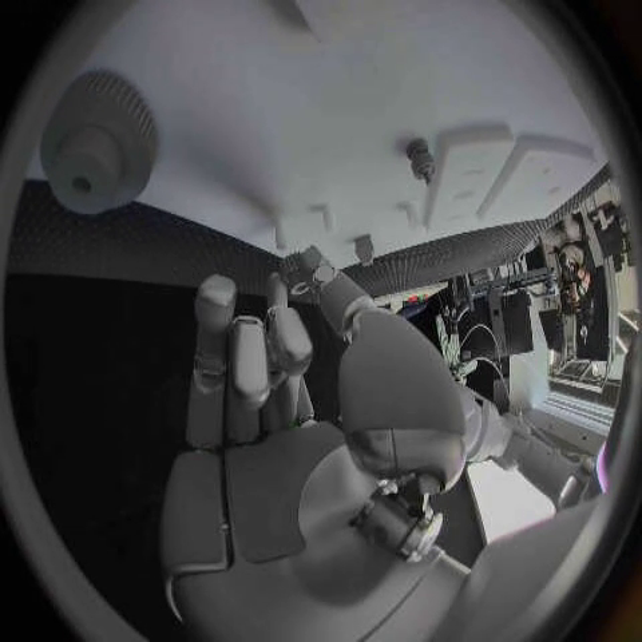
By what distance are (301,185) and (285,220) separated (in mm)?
36

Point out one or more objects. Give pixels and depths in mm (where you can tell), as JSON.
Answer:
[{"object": "peg", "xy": [420, 159], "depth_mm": 73}, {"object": "grey gear", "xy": [96, 141]}]

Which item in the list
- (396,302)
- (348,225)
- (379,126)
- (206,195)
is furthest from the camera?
(396,302)

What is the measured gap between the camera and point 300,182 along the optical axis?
101 millimetres

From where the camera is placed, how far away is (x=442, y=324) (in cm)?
201.1

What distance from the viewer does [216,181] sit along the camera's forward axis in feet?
0.269

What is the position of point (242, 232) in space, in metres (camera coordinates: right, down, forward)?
(-0.062, -0.060, 0.138)

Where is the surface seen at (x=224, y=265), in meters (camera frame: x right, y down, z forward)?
(-0.108, -0.052, 0.192)

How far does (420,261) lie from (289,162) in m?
0.318

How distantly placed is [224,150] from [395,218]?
0.151 m

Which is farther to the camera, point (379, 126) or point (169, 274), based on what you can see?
point (169, 274)

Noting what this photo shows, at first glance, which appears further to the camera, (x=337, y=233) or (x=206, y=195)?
(x=337, y=233)

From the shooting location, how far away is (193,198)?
0.087 m

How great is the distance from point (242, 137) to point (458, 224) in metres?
0.225

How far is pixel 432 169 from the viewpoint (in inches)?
2.93

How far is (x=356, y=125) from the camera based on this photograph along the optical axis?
66mm

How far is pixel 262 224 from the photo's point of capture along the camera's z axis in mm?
134

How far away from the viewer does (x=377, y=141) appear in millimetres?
75
